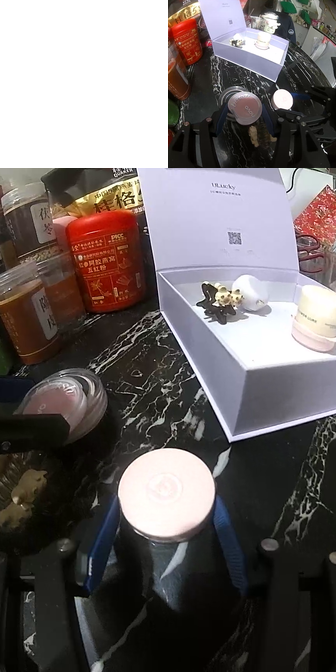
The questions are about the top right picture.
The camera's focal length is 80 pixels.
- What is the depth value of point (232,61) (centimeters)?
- 23.6 cm
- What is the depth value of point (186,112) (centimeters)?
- 12.7 cm
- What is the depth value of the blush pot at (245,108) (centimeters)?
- 11.8 cm
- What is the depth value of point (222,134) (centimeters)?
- 12.2 cm
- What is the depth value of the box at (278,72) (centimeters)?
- 18.6 cm
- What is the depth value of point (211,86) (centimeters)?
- 17.8 cm
